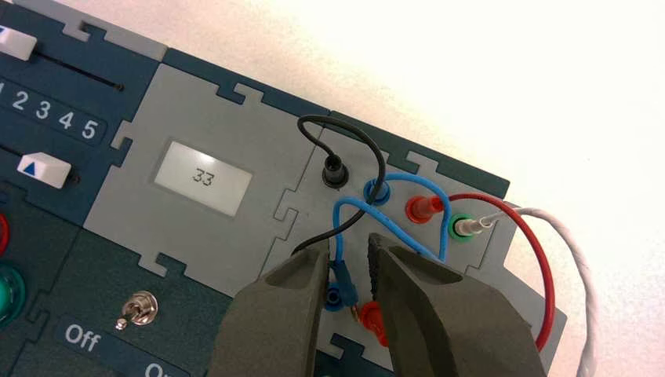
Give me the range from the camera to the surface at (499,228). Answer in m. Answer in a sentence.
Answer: The estimated depth of the surface at (499,228) from the camera is 0.169 m.
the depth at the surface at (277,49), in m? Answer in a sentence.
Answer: The distance between the lens and the surface at (277,49) is 0.280 m.
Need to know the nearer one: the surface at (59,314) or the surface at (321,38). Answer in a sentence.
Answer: From the camera's viewpoint, the closer of the surface at (59,314) and the surface at (321,38) is the surface at (59,314).
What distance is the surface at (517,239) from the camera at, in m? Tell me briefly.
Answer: The surface at (517,239) is at a depth of 0.254 m.
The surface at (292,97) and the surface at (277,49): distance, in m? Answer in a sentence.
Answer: The distance from the surface at (292,97) to the surface at (277,49) is 0.121 m.
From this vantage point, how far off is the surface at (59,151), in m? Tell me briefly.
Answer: The surface at (59,151) sits 0.185 m from the camera.
